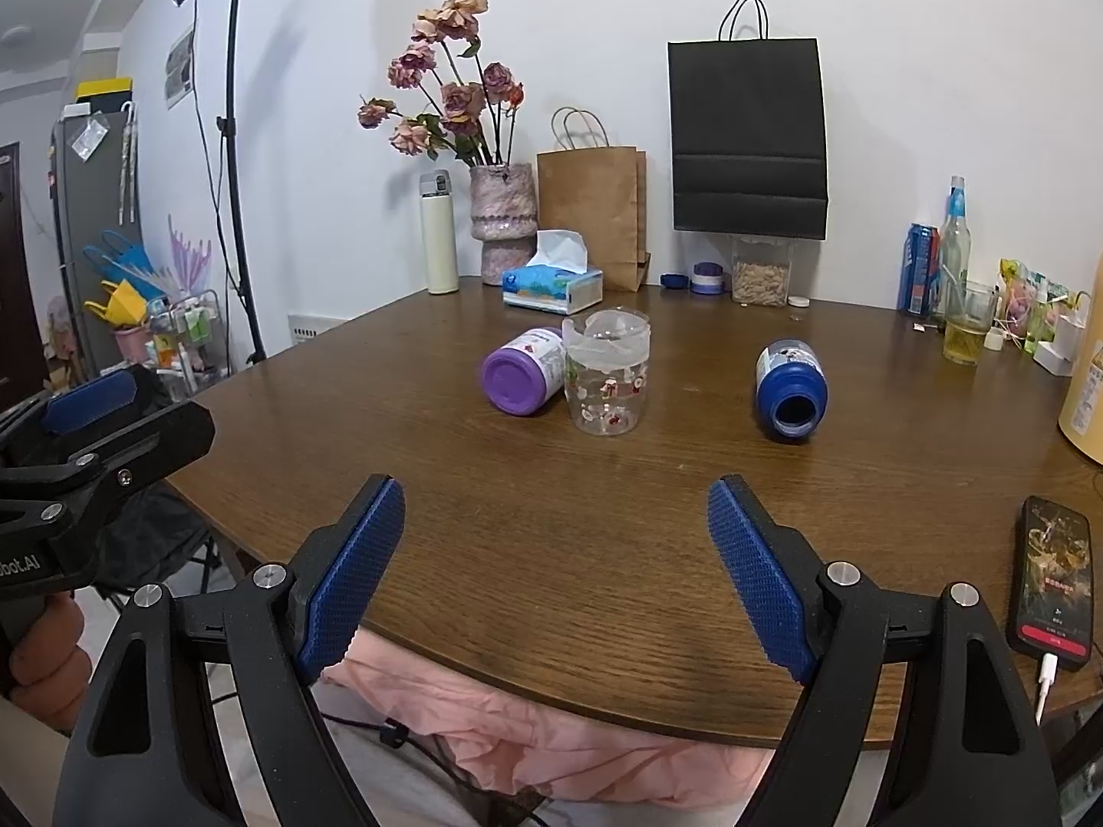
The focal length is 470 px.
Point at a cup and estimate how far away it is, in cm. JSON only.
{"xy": [608, 344], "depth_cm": 35.2}
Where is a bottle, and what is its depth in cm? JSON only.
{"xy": [433, 184], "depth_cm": 80.7}
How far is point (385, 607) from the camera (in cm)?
22.2
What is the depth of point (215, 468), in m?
0.336
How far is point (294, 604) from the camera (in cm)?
6.5
